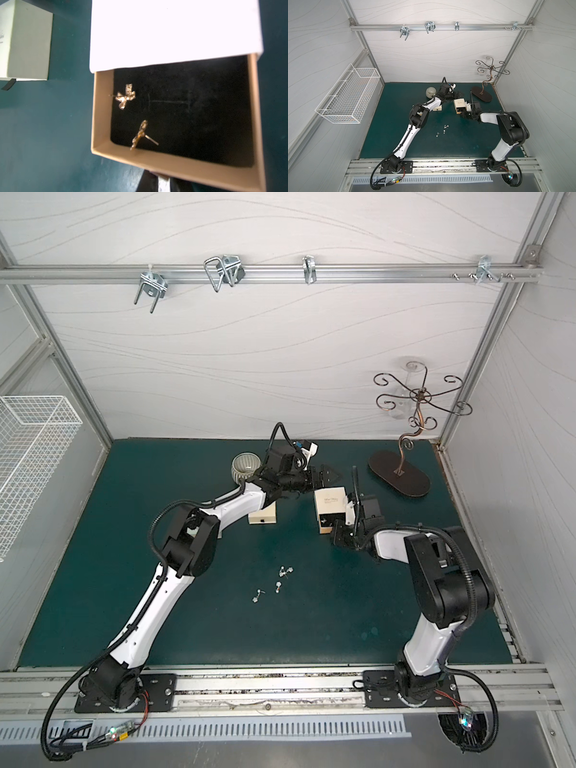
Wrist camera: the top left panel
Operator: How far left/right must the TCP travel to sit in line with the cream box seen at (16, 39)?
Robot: 15.7 cm left
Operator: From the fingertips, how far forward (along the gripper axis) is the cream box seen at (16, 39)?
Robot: roughly 9.3 cm
